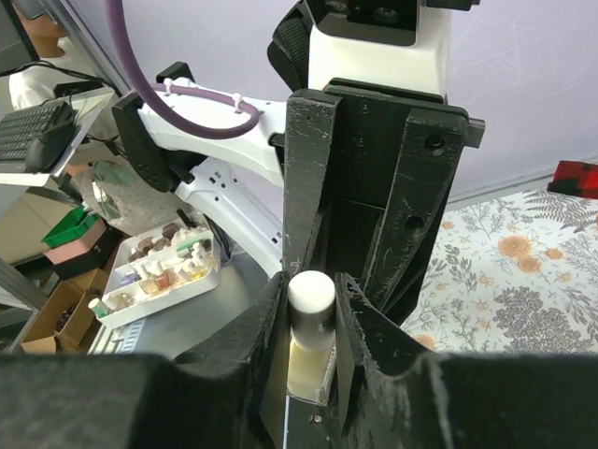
what is distance of the spot at pixel (228, 207) to the camera
=> Estimated at 490 millimeters.
Quick sanity check: the spot at pixel (562, 94) more than 2000 millimeters out from the camera? Yes or no?
=> No.
How far back from the lens is the spot at pixel (270, 215)?
=> Estimated at 521 millimeters.
Report the point-to-point distance between the spot at pixel (389, 249) and the spot at pixel (578, 348).
=> Somewhere around 451 millimeters.
